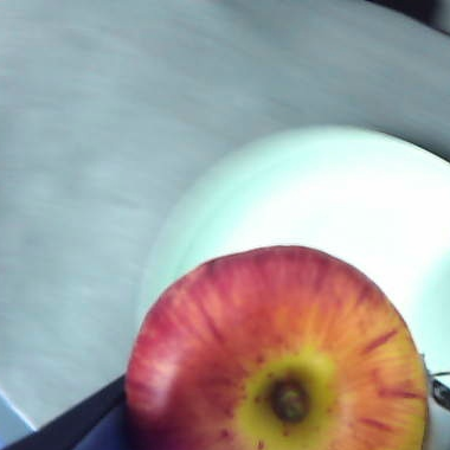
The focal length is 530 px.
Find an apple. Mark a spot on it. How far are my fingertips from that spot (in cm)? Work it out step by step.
Where the fingertips would meet: at (280, 385), depth ~ 13.4 cm
Apple: at (277, 379), depth ~ 10.9 cm
Ahead = object depth - fingertip depth = 10.9 - 13.4 = -2.5 cm
Right of the fingertips ~ 0.0 cm
Down from the fingertips ~ -0.6 cm
Distance = sqrt(ahead**2 + right**2 + down**2) = sqrt((-2.5)**2 + 0.0**2 + (-0.6)**2) = 2.6 cm
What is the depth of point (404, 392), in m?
0.112
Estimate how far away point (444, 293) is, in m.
0.262
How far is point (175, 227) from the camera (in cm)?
29.8
